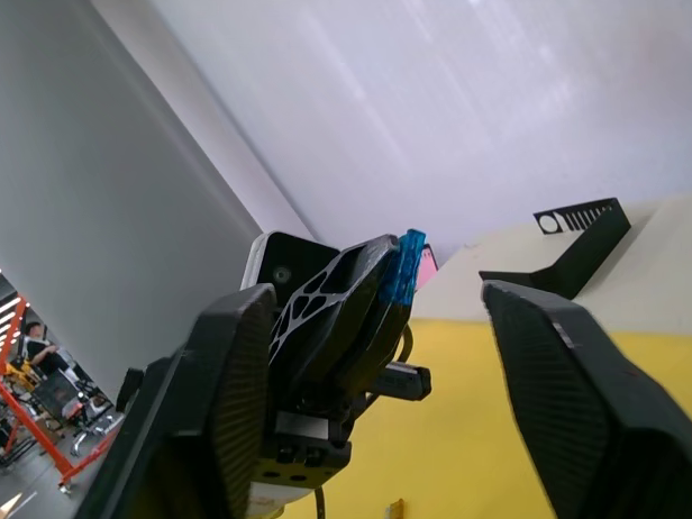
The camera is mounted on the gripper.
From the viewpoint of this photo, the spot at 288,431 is 14.1 centimeters away.
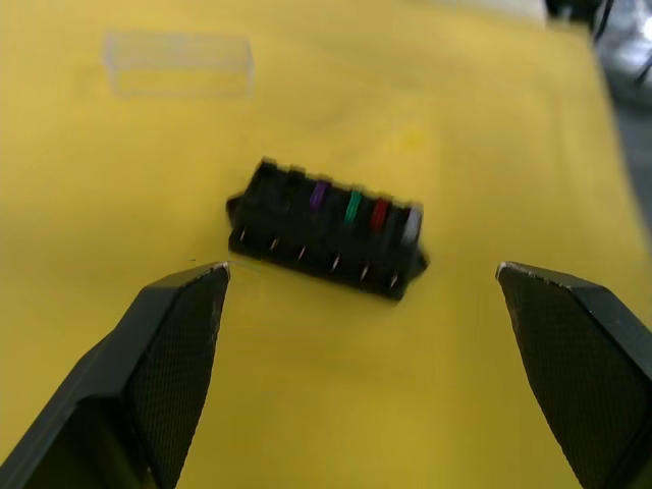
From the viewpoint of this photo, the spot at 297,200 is 18.1 centimeters away.
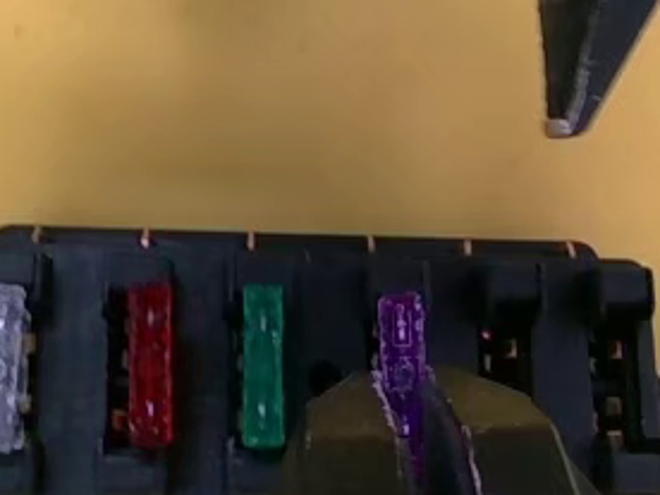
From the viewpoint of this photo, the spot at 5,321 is 10.8 centimeters away.
